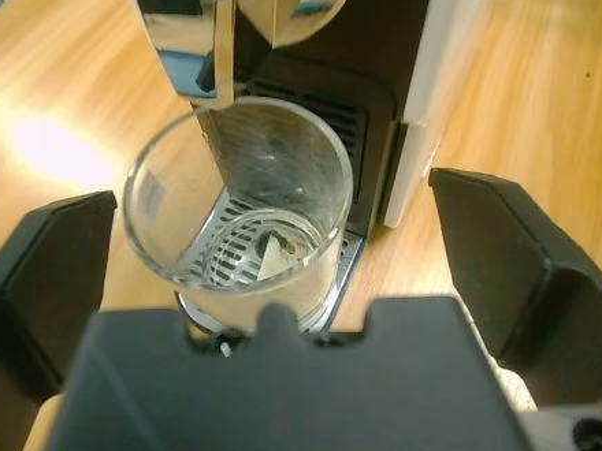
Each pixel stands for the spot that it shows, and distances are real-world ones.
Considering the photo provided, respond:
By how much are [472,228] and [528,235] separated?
2.0 cm

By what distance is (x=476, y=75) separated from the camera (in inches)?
11.30

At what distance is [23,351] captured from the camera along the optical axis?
0.247 ft

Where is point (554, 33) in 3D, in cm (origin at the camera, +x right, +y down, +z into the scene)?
(18.2, -13.9, 30.1)

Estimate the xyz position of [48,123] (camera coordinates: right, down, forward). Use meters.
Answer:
(-0.190, -0.077, 0.293)

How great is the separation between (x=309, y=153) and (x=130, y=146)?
18.2 centimetres

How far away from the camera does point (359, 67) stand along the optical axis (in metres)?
0.116

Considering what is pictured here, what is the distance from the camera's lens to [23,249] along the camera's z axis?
77 millimetres

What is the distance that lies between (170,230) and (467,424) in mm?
137

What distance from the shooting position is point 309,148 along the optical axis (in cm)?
14.4

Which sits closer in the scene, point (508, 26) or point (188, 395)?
point (188, 395)

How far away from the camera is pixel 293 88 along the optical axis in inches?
5.29

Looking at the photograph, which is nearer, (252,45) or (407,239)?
(252,45)

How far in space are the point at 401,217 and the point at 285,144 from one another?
0.306 ft

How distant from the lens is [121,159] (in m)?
0.273

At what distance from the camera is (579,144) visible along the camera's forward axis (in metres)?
0.256

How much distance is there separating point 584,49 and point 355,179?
0.787 feet

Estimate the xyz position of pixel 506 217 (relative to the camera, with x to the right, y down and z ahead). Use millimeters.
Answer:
(43, -2, 88)

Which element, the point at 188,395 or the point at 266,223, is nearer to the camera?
the point at 188,395

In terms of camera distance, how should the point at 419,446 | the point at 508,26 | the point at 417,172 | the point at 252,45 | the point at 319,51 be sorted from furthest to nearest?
the point at 508,26 → the point at 417,172 → the point at 319,51 → the point at 252,45 → the point at 419,446

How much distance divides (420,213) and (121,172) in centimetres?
19.5

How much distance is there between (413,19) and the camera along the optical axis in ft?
0.320

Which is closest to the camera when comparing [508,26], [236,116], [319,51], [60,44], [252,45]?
[252,45]
